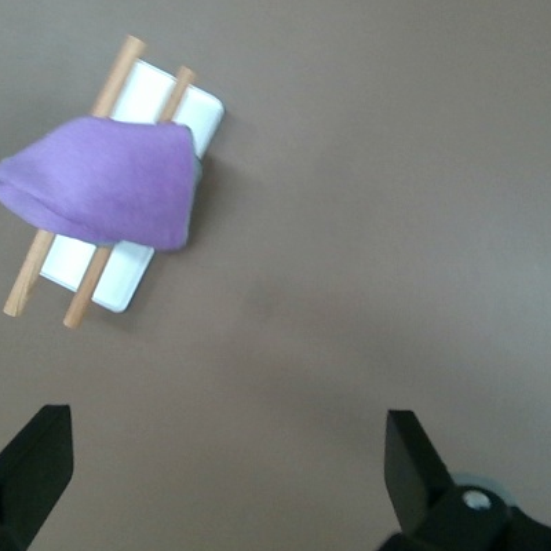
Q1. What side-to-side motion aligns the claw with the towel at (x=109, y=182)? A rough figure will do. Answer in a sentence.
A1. That's 111 mm to the left.

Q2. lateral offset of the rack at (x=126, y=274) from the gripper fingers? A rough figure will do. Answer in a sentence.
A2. My estimate is 132 mm to the left.

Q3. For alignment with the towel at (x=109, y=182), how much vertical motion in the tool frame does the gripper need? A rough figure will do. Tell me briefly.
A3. 83 mm up in the wrist view.

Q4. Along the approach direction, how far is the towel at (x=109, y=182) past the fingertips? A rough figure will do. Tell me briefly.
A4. Still 263 mm.

